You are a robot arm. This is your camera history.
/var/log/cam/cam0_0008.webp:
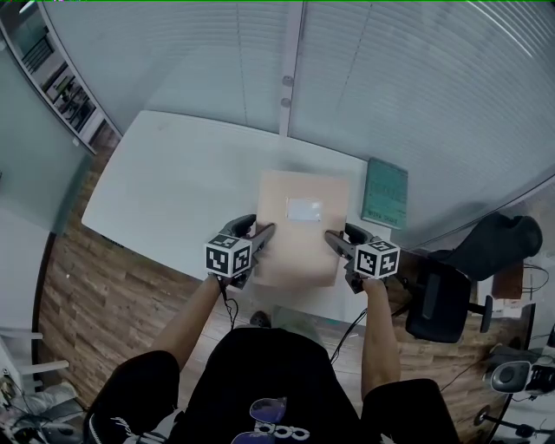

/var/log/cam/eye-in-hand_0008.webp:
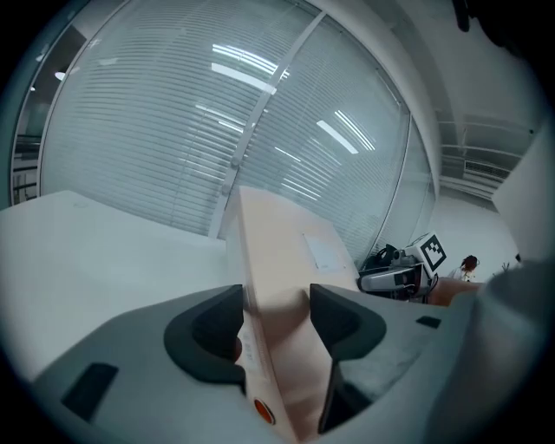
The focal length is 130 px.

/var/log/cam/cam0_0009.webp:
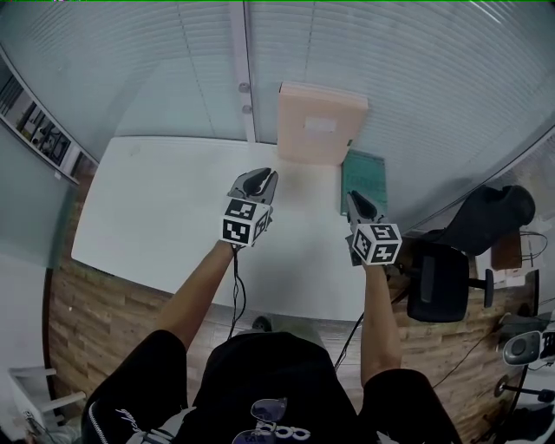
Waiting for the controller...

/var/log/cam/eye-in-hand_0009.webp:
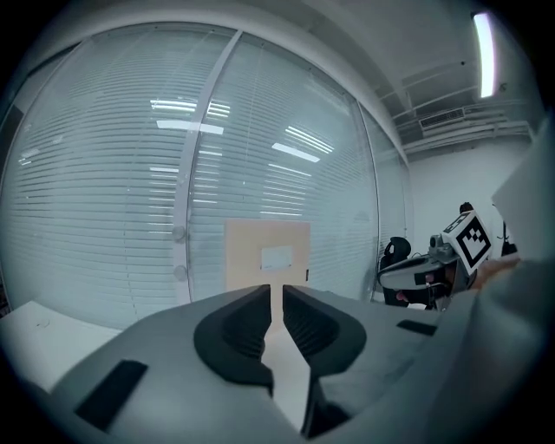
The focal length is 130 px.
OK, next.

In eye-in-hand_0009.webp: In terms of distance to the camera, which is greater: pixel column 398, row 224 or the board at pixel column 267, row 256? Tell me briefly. Pixel column 398, row 224, by depth.
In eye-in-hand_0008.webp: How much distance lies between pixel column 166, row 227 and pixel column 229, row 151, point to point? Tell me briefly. Around 34.8cm.
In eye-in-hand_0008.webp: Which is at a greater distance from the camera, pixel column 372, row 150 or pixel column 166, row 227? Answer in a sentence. Pixel column 372, row 150 is the farther one.
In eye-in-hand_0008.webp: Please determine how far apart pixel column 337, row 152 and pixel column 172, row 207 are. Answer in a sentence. They're about 73.5cm apart.
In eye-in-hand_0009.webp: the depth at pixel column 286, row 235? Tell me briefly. Estimated at 33.9cm.
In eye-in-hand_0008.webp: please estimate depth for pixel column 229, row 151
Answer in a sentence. It's roughly 40.4cm from the lens.
